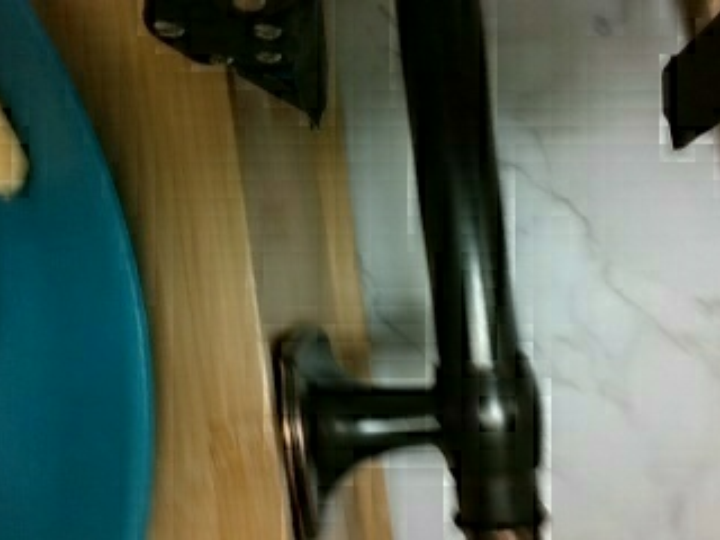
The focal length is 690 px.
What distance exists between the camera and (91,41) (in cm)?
13.7

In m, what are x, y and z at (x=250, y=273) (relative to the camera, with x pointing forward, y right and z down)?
(0.138, -0.022, 0.001)

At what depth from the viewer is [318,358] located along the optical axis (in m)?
0.179

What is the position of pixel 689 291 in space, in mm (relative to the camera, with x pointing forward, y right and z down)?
(248, 117, 8)

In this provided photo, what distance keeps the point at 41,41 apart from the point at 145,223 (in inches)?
1.49

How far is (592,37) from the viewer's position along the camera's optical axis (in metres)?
0.247

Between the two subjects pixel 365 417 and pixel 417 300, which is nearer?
pixel 365 417

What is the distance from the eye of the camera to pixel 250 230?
14.3 cm

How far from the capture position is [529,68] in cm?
25.2

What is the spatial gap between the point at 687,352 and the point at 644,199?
0.186 ft

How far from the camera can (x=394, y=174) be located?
0.864ft

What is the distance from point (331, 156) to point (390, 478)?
123 millimetres

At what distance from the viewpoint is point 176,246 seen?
0.456 feet

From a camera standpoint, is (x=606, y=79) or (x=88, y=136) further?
(x=606, y=79)

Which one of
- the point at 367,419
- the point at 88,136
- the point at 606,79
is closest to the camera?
the point at 88,136

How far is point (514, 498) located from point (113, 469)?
0.316ft

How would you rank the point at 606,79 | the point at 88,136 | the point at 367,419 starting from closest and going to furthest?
the point at 88,136
the point at 367,419
the point at 606,79

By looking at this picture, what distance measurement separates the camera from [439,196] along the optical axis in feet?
0.569

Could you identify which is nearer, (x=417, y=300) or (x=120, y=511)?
(x=120, y=511)

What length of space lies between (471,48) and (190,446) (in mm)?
114

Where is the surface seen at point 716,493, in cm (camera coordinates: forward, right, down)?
(25.2, 12.8, 8.0)

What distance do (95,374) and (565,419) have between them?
184 mm

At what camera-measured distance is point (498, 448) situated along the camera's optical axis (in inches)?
6.72
